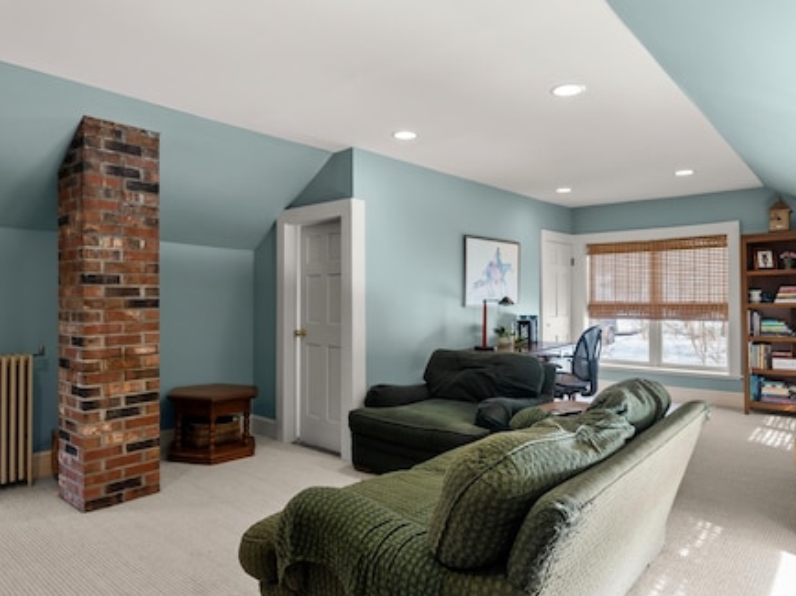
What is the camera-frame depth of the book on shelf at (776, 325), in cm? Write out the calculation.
Opposite edges: (756, 329), (795, 332)
True size across the line of sight ≈ 37.5 cm
Apparent size = sqrt((795 - 756)^2 + (332 - 329)^2) = 39 px
Focal length ≈ 560 px
Depth = focal length * true size / apparent size = 560 * 37.5 / 39 = 538.5 cm
